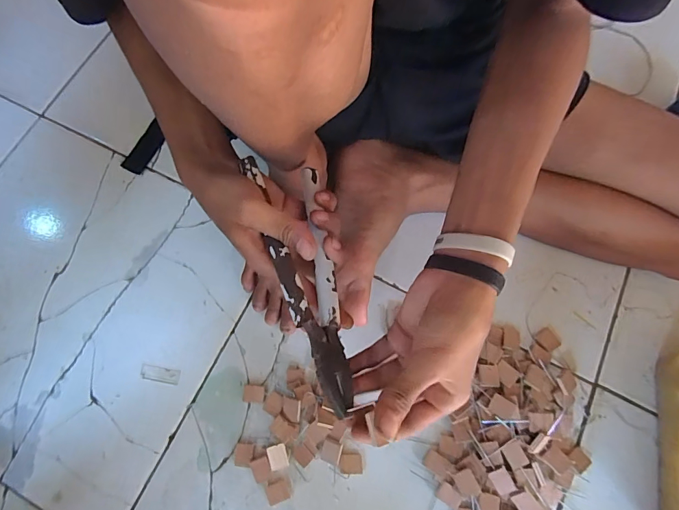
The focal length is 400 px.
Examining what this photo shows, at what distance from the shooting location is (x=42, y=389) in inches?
16.97

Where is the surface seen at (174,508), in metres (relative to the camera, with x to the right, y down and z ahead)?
(-0.178, 0.272, 0.408)

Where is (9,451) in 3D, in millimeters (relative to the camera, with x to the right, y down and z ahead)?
(-373, 222, 412)

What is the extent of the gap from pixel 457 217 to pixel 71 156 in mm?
509

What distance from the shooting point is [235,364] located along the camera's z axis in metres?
0.46

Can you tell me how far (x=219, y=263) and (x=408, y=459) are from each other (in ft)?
1.03

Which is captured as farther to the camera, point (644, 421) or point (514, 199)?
point (644, 421)

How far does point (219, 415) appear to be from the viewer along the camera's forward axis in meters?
0.44

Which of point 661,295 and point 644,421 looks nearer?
point 644,421

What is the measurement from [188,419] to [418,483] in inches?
10.30

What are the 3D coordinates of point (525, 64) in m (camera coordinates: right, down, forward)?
(0.146, -0.152, 0.342)

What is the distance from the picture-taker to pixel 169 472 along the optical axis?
0.42 m

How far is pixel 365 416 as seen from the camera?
0.975 ft

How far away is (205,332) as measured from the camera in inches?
18.43

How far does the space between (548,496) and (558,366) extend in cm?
13.7

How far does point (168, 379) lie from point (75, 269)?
18.7 cm

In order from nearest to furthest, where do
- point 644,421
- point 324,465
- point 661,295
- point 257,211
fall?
1. point 257,211
2. point 324,465
3. point 644,421
4. point 661,295

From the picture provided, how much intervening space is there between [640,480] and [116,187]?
2.334ft

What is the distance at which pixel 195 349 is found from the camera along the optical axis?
461 millimetres

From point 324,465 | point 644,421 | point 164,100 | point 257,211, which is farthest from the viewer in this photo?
point 644,421

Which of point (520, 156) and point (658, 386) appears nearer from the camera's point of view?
point (520, 156)

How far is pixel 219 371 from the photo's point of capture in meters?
0.45

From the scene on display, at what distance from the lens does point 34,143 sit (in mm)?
523
